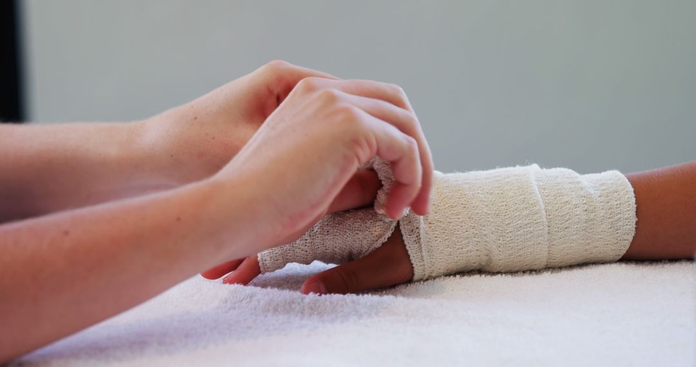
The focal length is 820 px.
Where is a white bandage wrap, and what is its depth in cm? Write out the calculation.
Pixel: (487, 223)
Edges: (259, 256), (635, 209)
Apparent size = sqrt((635 - 259)^2 + (256 - 209)^2) = 379 px
Physical size: about 23.0 cm
Depth = focal length * physical size / apparent size = 820 * 23.0 / 379 = 49.8 cm
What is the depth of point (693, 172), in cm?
52.1
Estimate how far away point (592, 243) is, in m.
0.502
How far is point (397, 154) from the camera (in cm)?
40.6
